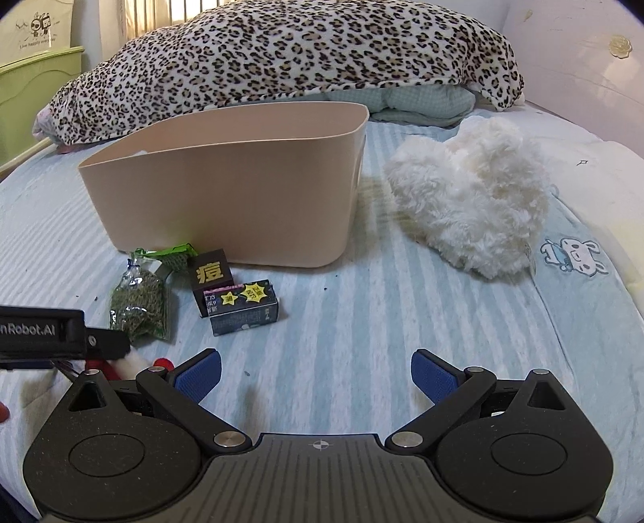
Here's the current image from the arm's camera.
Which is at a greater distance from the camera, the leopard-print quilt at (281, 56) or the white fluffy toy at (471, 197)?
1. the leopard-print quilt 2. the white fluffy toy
1. the leopard-print quilt
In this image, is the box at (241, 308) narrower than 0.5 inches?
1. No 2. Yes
1. No
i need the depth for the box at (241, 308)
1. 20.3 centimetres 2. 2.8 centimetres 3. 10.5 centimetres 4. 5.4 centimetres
1. 20.3 centimetres
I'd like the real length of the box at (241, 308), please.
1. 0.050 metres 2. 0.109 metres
1. 0.050 metres
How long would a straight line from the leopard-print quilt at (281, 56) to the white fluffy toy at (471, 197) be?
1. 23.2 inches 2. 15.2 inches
1. 23.2 inches
